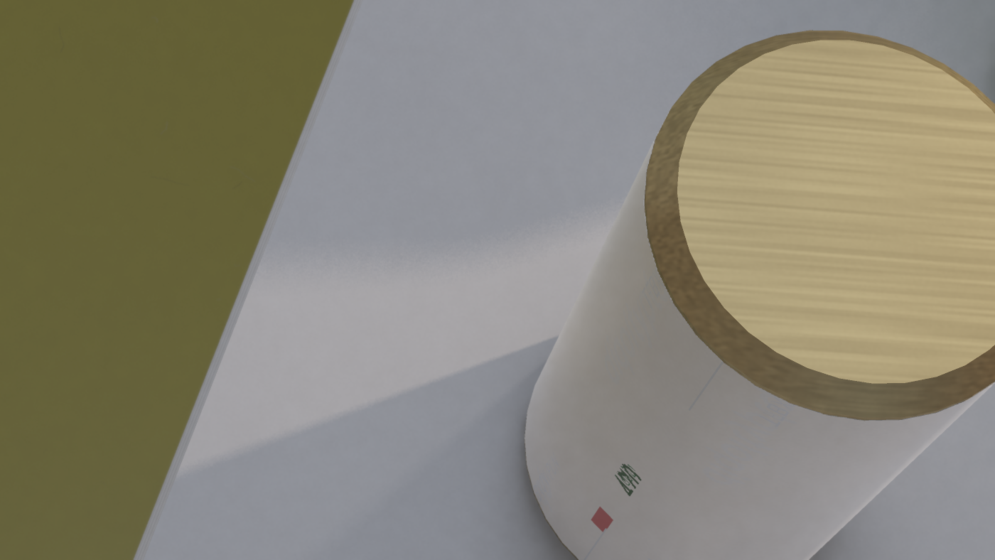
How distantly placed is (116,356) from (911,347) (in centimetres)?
87.9

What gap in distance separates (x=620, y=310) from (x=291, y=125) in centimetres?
89.6

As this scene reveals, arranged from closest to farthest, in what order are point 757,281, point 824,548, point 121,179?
point 757,281 < point 824,548 < point 121,179

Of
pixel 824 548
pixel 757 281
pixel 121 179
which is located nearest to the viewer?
pixel 757 281

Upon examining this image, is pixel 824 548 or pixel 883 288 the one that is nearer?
pixel 883 288

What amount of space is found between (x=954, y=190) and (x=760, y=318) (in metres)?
0.040

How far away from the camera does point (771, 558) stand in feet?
1.279

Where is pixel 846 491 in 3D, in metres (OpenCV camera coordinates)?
(0.058, 0.035, 0.354)

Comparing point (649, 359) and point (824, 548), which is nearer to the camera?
point (649, 359)

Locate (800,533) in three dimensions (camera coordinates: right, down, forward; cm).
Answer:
(5.3, 4.5, 37.6)

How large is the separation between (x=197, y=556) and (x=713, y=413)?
0.415 feet

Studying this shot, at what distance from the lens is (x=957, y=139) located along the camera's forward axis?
33.4 centimetres

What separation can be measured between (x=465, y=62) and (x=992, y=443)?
13.9 centimetres

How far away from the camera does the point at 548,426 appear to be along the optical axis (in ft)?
1.324

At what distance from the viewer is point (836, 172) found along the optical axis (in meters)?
0.328

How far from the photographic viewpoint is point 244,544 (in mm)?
416

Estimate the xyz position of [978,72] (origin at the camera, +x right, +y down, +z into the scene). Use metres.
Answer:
(0.109, -0.047, 0.485)

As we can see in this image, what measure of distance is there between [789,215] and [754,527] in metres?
0.070

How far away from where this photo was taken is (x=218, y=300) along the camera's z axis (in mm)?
1176

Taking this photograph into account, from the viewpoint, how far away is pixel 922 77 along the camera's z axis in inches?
13.27

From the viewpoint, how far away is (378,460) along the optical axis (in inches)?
16.82

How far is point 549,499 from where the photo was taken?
1.364 ft
